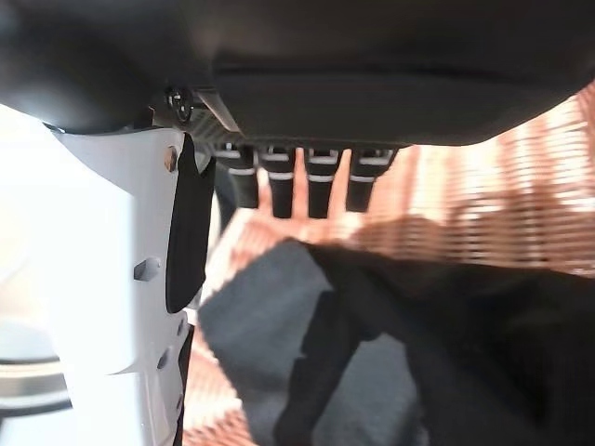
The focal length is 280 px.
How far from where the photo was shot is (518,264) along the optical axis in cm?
19.3

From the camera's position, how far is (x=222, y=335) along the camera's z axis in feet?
0.849

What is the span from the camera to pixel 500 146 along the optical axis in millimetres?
187

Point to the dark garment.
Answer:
(408, 343)

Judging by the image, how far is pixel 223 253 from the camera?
283 millimetres

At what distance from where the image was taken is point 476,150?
196 mm
